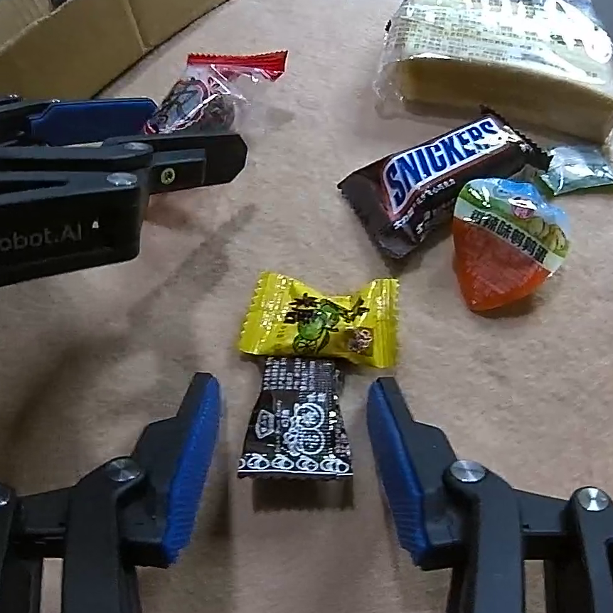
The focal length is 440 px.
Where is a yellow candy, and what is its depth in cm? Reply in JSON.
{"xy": [291, 319], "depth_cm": 13.1}
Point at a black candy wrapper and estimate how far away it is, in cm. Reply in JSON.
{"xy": [294, 435], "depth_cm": 10.8}
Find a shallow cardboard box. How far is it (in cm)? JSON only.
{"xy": [22, 47], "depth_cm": 16.5}
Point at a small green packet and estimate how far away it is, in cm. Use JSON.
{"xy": [575, 166], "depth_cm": 15.0}
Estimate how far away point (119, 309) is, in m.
0.149
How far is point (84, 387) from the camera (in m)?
0.135
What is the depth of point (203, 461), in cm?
9.5
